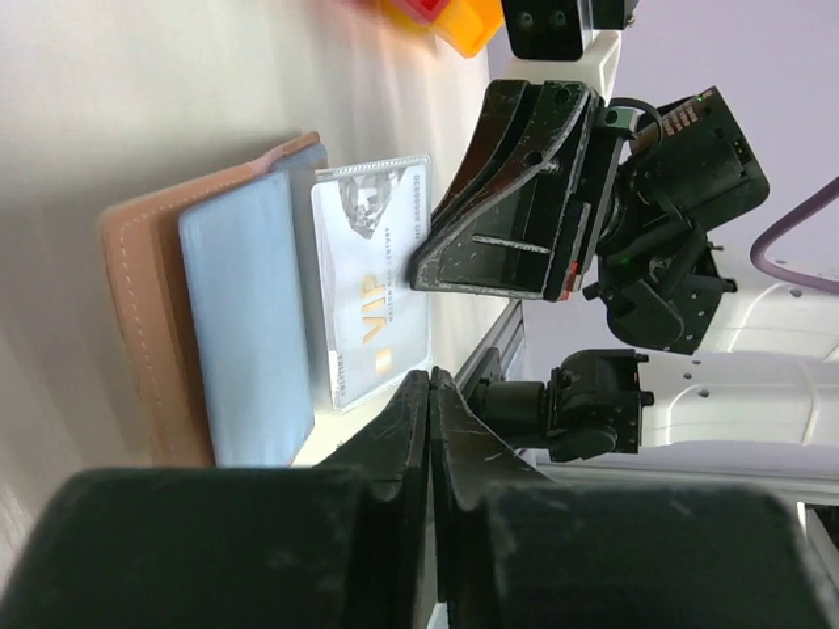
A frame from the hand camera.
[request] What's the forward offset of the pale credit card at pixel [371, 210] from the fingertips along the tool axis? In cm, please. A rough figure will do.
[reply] 6 centimetres
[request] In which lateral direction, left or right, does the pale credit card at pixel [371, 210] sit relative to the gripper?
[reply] Left
